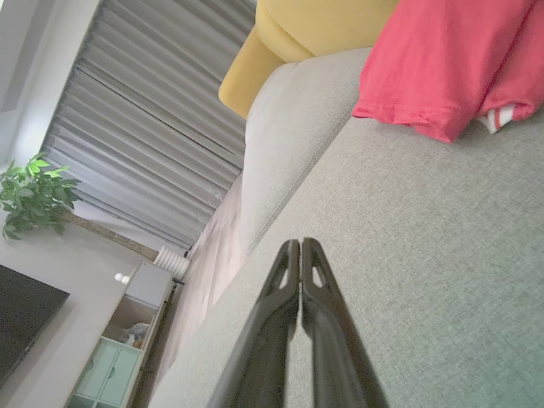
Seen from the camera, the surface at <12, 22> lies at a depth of 108 inches.
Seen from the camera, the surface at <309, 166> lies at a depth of 24 inches.
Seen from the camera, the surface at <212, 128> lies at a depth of 147 inches.
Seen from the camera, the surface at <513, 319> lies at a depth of 5 inches.
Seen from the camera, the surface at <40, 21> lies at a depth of 121 inches.
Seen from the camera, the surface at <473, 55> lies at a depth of 7 inches.
